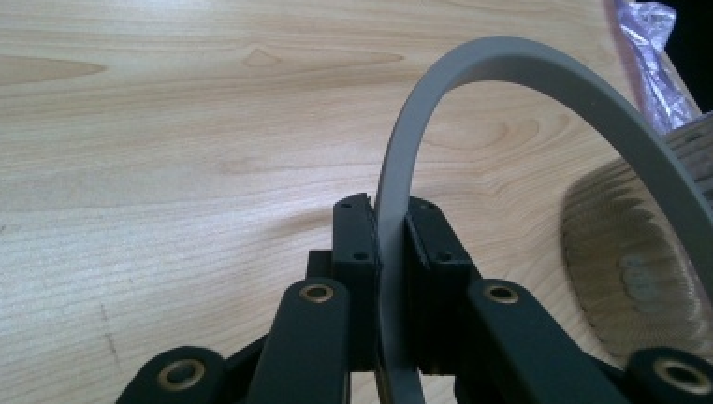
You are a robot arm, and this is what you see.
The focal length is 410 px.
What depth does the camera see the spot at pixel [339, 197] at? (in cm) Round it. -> 21 cm
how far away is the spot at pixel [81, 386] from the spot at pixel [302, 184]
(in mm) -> 116 mm
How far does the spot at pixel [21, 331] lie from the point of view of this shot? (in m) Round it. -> 0.13 m
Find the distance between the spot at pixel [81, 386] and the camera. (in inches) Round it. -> 5 in
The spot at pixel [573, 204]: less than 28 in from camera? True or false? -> true
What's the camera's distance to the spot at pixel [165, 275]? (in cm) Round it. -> 15 cm
